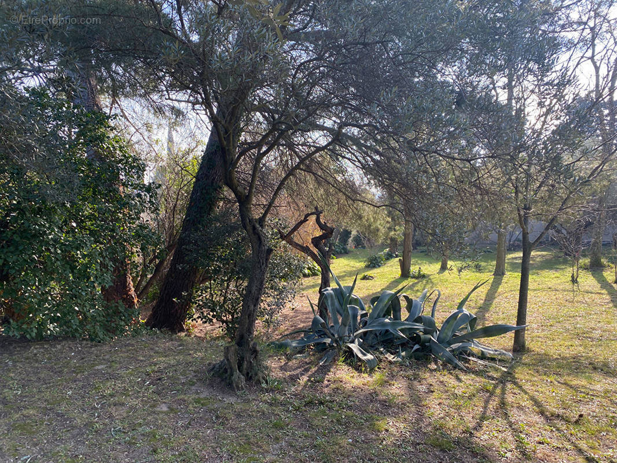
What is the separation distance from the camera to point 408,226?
10.3 m

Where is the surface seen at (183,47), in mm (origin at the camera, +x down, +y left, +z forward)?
(-1757, 1189, 3859)

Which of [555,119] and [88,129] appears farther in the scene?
[88,129]

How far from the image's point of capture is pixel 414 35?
4.22 m

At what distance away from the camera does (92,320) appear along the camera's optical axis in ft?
16.8

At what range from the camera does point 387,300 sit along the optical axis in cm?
573

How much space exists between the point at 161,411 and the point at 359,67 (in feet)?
12.6

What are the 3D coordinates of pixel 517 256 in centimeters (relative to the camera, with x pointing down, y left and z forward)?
(120, -995, 1931)

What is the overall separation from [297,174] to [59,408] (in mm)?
5044

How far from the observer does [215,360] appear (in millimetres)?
4594

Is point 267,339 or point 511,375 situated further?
point 267,339

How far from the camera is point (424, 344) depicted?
17.8 ft

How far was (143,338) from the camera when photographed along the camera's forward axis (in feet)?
18.4

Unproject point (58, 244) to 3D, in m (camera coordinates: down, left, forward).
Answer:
(0.14, 2.74, 4.45)

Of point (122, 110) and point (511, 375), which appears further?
point (122, 110)

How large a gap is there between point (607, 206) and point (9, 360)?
9.82 metres

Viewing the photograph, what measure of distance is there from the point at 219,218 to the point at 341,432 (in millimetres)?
4340

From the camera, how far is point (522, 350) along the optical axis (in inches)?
242

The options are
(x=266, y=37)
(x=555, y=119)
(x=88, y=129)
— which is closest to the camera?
(x=266, y=37)

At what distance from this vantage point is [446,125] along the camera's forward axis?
379 centimetres

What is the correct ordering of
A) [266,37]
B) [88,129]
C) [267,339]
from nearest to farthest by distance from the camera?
1. [266,37]
2. [88,129]
3. [267,339]

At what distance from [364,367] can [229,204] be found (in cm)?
383

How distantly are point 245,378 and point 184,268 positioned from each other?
3.37 meters
